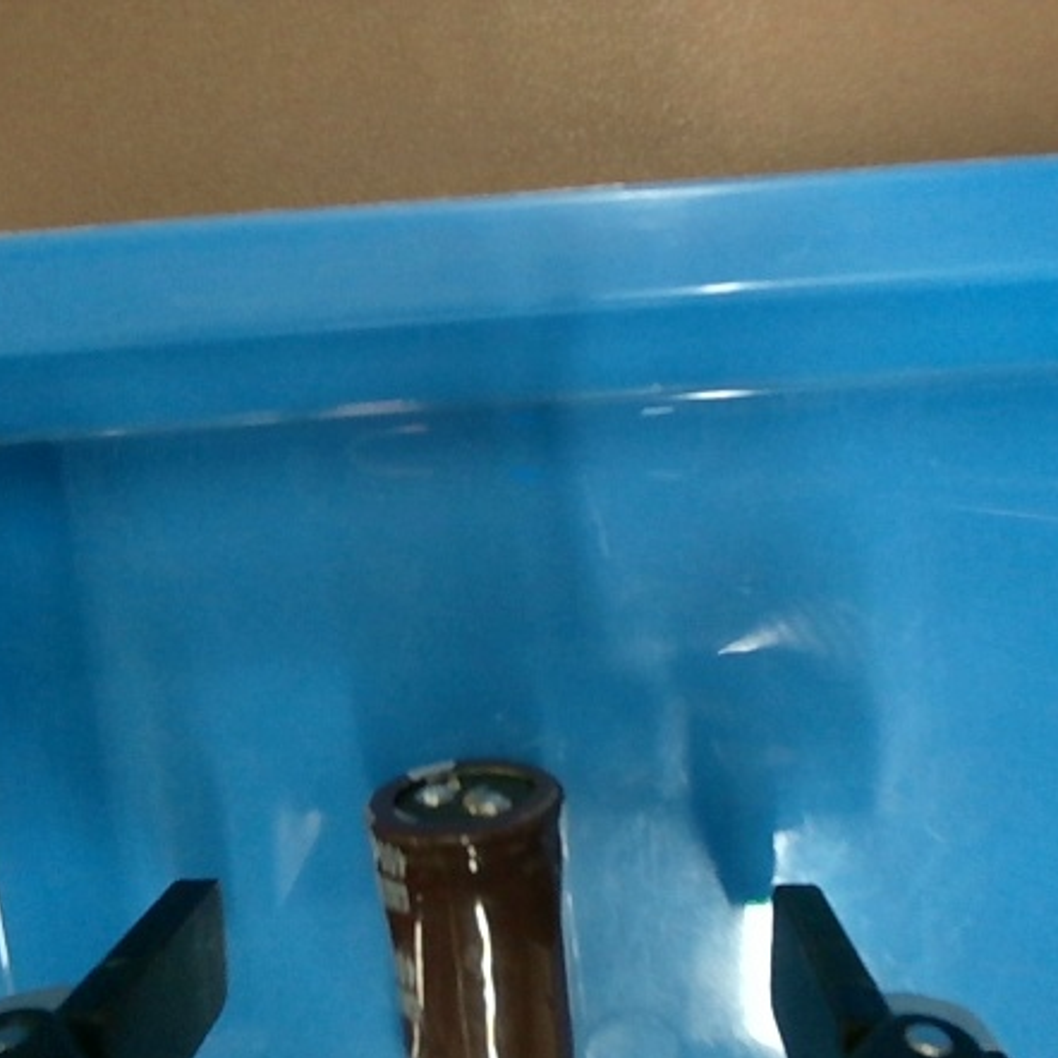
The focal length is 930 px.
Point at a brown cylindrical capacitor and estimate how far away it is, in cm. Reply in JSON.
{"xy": [465, 831], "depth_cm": 12.9}
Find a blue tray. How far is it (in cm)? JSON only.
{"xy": [853, 520], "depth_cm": 14.8}
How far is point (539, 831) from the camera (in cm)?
13.3
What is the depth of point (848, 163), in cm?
14.1
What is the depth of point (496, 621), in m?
0.150
